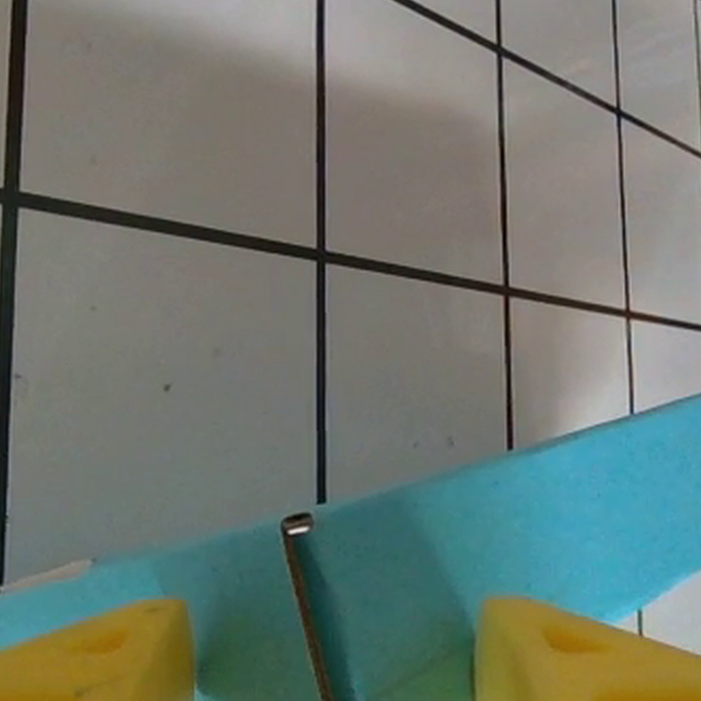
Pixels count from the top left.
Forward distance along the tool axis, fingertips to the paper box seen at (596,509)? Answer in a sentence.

It's 0.028 meters.

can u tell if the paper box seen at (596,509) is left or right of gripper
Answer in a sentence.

The answer is right.

